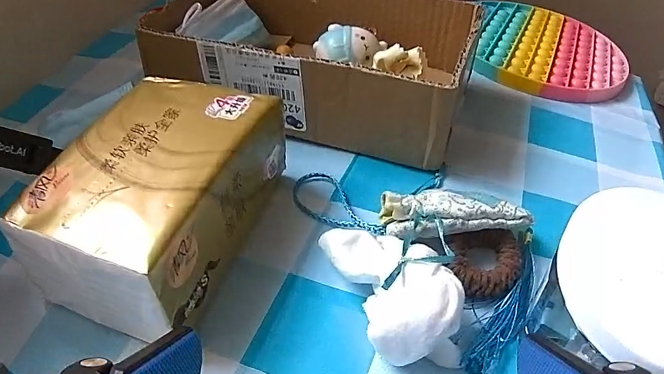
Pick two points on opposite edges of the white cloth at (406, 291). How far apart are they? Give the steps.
Actual size ~ 3.9 cm
Endpoints: (365, 313), (449, 269)
Size in the image = sqrt((449 - 365)**2 + (313 - 269)**2) = 95 px
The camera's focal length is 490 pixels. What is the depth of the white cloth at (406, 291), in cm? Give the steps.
Depth = focal length * actual size / size in the image = 490 * 3.9 / 95 = 20.1 cm
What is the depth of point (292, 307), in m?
0.233
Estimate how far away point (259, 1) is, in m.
0.400
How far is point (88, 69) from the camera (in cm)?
40.0
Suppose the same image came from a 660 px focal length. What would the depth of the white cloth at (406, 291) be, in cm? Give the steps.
Depth = focal length * actual size / size in the image = 660 * 3.9 / 95 = 27.1 cm
